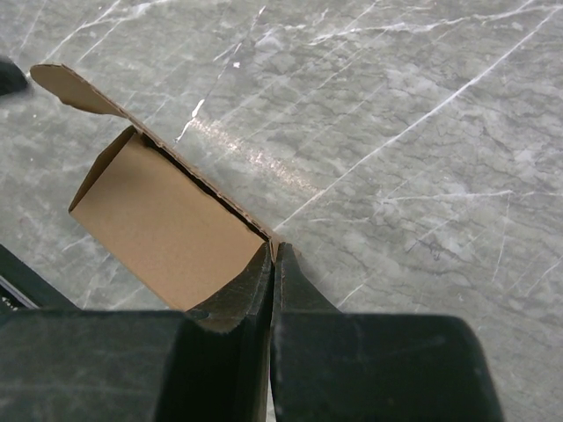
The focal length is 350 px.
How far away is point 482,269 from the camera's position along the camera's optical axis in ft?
0.814

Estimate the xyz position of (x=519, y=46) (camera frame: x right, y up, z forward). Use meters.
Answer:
(0.181, 0.128, 0.268)

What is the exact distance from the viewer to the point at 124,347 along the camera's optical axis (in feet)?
0.103

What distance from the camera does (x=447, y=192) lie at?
26.0cm

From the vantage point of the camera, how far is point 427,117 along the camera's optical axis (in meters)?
0.271

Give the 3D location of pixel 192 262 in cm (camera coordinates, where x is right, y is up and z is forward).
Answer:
(-4.9, -2.7, 17.8)

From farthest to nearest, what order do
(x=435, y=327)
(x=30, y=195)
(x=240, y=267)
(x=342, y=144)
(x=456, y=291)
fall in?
(x=30, y=195), (x=342, y=144), (x=456, y=291), (x=240, y=267), (x=435, y=327)

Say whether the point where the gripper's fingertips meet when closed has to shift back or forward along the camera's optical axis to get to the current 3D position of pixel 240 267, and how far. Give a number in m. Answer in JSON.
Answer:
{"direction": "forward", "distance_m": 0.023}

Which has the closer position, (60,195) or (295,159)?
(295,159)

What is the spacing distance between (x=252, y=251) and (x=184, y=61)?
22.7 centimetres

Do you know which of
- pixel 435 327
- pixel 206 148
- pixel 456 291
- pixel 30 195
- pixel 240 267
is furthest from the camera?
pixel 30 195

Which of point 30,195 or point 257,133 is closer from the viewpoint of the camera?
point 257,133

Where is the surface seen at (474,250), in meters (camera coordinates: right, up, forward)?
(0.136, -0.030, 0.251)

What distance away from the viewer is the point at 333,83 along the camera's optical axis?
0.289 m

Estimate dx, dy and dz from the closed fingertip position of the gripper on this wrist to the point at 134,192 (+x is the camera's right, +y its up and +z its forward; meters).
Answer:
(-0.078, 0.028, 0.037)

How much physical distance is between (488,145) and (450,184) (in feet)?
0.136

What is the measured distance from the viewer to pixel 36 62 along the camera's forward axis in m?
0.348

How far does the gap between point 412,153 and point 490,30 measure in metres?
0.119

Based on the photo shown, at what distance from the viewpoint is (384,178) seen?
10.63 inches

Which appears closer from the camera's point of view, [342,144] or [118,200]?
[118,200]

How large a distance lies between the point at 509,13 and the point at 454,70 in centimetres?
6.4

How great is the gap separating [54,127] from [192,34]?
0.528 feet

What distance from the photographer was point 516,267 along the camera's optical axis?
0.245 metres

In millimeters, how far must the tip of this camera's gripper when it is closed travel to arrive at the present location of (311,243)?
125

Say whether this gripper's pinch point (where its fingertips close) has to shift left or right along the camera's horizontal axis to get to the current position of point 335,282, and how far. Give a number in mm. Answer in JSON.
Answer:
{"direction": "right", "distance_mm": 42}

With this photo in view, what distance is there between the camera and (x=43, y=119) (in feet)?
1.099

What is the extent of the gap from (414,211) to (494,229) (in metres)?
0.058
